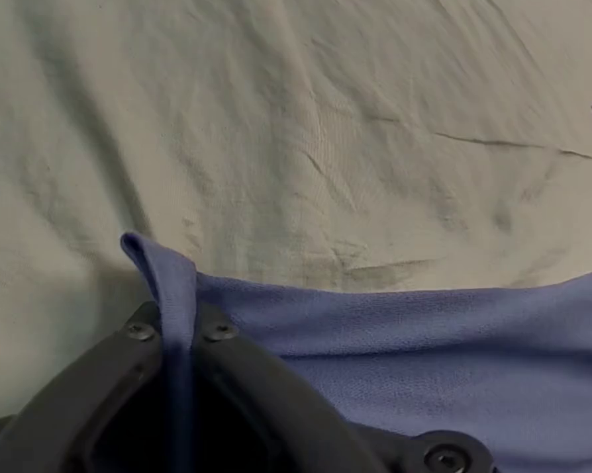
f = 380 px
Depth reading at the surface at (440, 343)? Report lengths in millimetres. No need to be exact.
Answer:
124
Find the depth of the surface at (22, 52). Report lengths in millimetres. No need to be exact.
Answer:
109
Give an estimate of the distance between the surface at (104, 77) and the surface at (351, 326). Report lengths in millimetres. No need to be exact.
Answer:
123
